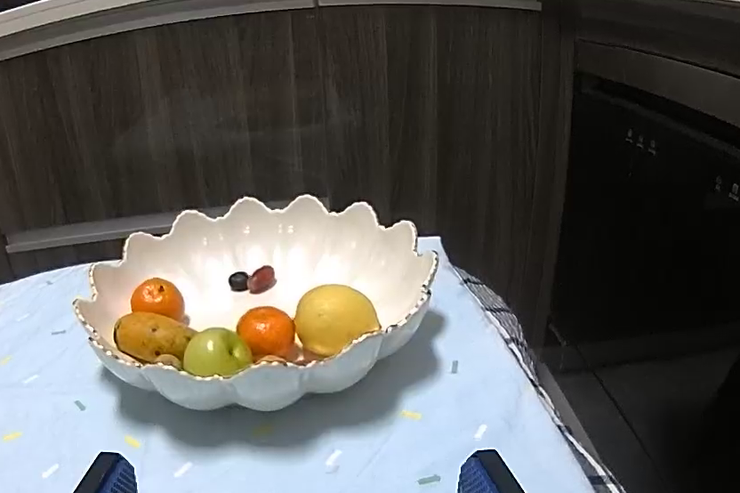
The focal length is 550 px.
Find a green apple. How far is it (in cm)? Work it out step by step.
Location: (216, 351)
Opposite edges: (185, 351), (251, 351)
Size in pixels = 251 - 185 = 66 px
Actual size: about 4.5 cm
Distance = focal length * actual size / size in pixels = 550 * 4.5 / 66 = 37.5 cm
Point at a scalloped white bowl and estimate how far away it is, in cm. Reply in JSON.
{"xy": [310, 247], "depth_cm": 52.7}
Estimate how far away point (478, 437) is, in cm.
33.2
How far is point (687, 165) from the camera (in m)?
0.488
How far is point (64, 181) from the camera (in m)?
0.831
